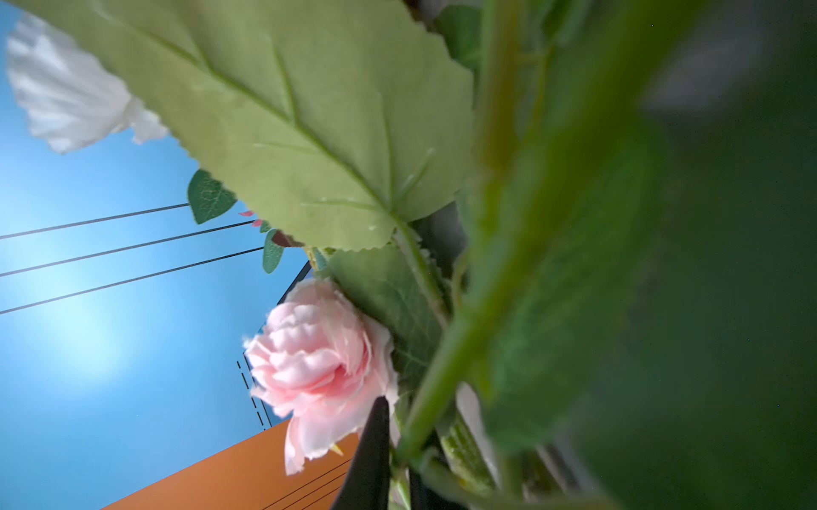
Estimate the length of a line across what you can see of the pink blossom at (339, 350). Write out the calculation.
True size ≈ 4.6 cm
Edge pixels: (264, 400), (380, 324)
Apparent size = √((380 − 264)² + (400 − 324)²) = 139 px
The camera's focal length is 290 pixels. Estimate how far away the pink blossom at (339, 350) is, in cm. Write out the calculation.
Distance from the camera = focal length × true size ÷ apparent size = 290 × 4.6 ÷ 139 = 9.6 cm
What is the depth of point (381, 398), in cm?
9.1
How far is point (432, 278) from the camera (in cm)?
8.8
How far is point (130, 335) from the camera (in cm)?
36.4
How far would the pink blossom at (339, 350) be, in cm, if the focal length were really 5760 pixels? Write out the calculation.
Distance from the camera = focal length × true size ÷ apparent size = 5760 × 4.6 ÷ 139 = 190.6 cm
